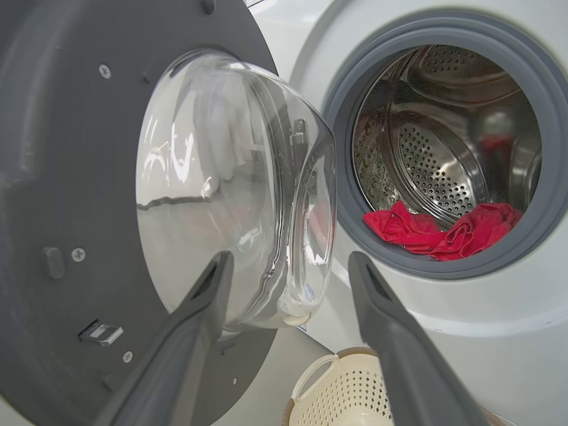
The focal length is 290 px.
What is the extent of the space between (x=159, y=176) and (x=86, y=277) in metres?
0.079

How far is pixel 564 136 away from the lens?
272 millimetres

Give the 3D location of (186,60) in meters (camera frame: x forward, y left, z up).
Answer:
(0.233, 0.076, 0.118)

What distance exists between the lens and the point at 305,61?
1.528 ft

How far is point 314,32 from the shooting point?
43.1 cm

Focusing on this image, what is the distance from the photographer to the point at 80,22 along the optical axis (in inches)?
6.14

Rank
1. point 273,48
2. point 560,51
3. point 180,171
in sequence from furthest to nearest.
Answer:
point 273,48, point 560,51, point 180,171

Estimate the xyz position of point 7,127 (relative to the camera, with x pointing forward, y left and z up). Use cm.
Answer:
(13.2, 12.8, 4.0)

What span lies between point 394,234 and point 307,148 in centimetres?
27.2

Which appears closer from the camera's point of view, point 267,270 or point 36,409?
point 36,409

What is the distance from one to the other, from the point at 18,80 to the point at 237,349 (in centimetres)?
28.9

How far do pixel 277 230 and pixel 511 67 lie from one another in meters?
0.279

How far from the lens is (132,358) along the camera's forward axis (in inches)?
7.12

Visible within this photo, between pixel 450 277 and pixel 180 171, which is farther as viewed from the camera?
pixel 450 277

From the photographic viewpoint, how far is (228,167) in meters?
0.231

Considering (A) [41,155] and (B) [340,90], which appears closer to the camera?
(A) [41,155]

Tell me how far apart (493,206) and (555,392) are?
27.0 centimetres

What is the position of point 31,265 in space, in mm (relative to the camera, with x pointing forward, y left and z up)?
(132, 120, -25)

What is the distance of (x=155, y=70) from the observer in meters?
0.205

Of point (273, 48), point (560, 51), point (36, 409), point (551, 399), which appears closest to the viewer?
point (36, 409)

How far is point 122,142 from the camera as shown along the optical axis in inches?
7.11

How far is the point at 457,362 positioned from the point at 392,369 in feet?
1.491

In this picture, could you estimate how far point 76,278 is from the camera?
150 millimetres
